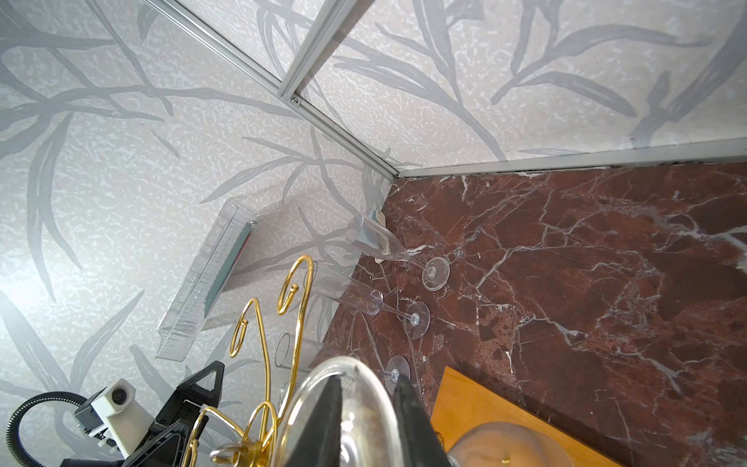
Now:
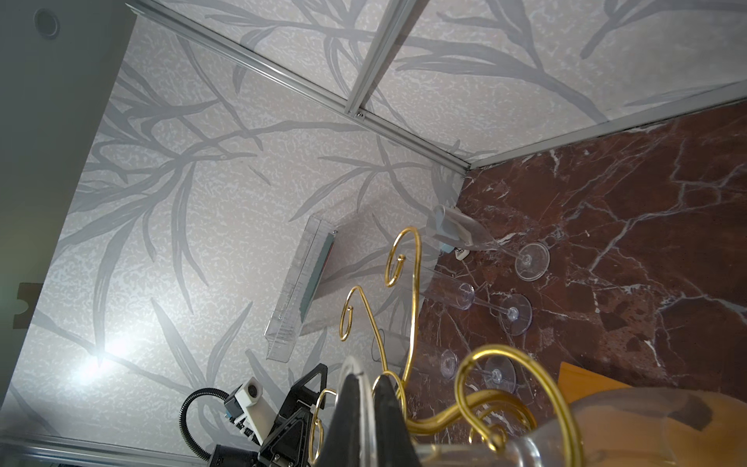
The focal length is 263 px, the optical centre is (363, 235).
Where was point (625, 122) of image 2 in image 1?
[517, 164]
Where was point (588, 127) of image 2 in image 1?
[492, 162]
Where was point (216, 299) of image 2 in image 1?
[92, 286]
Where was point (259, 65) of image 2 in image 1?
[176, 14]
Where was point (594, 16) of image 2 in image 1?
[503, 71]
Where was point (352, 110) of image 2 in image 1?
[286, 94]
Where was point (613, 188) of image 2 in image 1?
[502, 220]
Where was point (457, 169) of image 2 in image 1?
[387, 175]
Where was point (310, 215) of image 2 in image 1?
[226, 199]
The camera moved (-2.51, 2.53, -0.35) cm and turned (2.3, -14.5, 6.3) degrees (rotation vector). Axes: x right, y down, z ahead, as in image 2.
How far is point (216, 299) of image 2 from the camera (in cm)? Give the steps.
Match in image 1: (92, 286)
Lens distortion: small
With the camera's turn undone = (92, 286) rotated by (-2.3, 14.5, -6.3) degrees = (207, 308)
Disparity in x = 207 - 216 = -9 px, too small to triangulate
Depth by eye ≈ 72.5 cm
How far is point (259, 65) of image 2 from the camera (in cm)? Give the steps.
Match in image 1: (176, 14)
Lens distortion: small, but non-square pixels can throw off triangulation
Depth by eye ≈ 68.3 cm
